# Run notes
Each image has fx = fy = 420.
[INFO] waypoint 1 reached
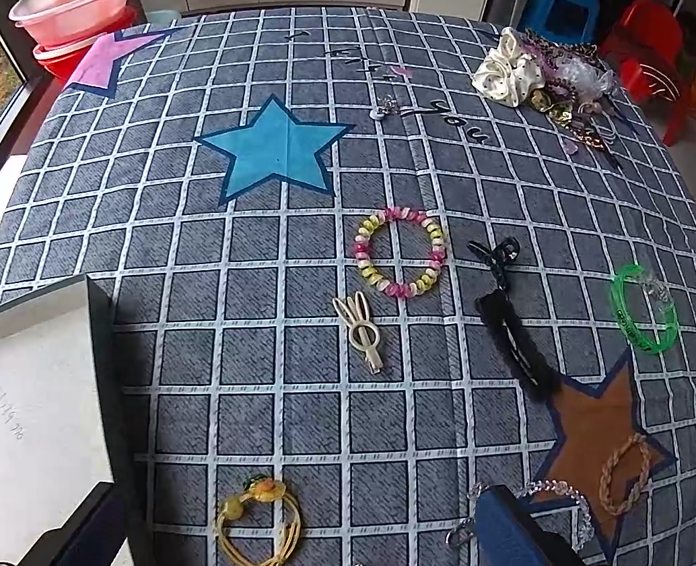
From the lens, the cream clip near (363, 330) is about 10.2 inches away.
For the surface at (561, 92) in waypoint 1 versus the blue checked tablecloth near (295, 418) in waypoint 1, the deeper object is the surface at (561, 92) in waypoint 1.
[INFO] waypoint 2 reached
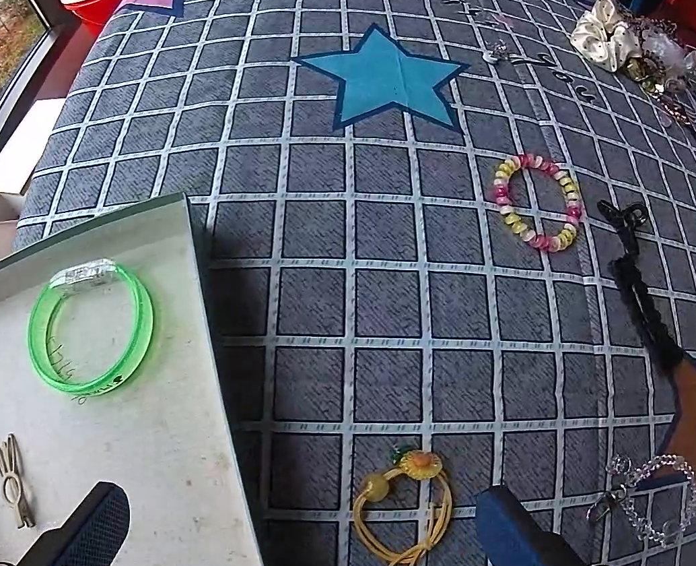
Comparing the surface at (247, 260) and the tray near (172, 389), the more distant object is the surface at (247, 260).
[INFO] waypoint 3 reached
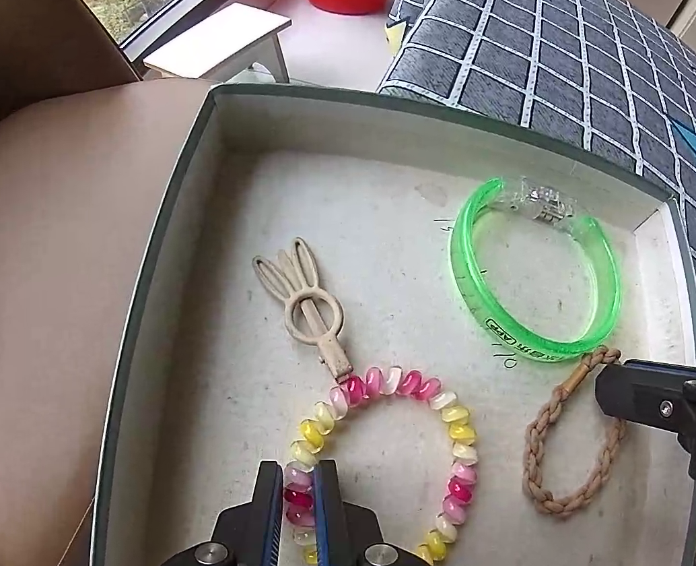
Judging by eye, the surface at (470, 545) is 4.6 inches from the camera.
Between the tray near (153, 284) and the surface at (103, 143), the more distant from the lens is the surface at (103, 143).
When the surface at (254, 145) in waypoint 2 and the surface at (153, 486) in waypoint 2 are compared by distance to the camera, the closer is the surface at (153, 486) in waypoint 2.
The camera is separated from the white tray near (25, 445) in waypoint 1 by 7.8 inches.
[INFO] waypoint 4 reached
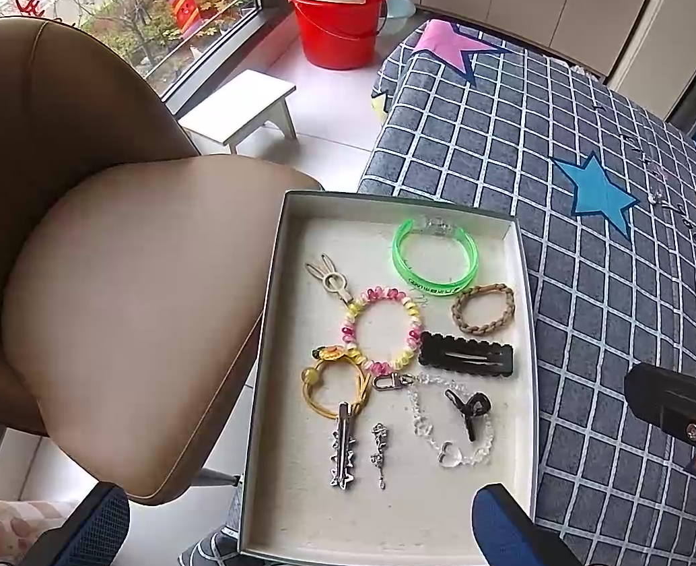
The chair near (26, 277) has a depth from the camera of 19.4 inches.
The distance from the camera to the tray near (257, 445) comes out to 11.0 inches.
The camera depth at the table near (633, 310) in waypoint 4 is 14.4 inches.
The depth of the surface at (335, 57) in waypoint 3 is 40.8 inches.
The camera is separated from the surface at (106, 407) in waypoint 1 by 7.8 inches.
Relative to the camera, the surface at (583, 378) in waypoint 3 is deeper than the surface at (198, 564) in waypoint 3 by 3.0 inches.
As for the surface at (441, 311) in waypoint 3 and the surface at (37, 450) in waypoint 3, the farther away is the surface at (37, 450) in waypoint 3.
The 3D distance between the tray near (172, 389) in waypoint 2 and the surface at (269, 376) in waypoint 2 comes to 2.0 inches.
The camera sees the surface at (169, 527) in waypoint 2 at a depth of 6.4 inches.
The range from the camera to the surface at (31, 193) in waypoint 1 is 11.9 inches.
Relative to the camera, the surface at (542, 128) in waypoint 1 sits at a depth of 15.2 inches.
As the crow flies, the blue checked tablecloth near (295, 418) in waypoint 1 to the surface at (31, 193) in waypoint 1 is 12.6 inches.
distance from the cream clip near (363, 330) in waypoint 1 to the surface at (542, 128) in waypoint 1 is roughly 12.1 inches
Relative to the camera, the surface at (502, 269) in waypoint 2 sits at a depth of 9.0 inches.
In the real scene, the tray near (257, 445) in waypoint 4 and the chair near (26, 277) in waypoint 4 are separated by 19.3 inches, point to point.
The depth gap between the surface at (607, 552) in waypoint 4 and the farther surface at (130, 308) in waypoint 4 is 8.4 inches.
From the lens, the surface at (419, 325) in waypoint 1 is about 10.5 inches away.
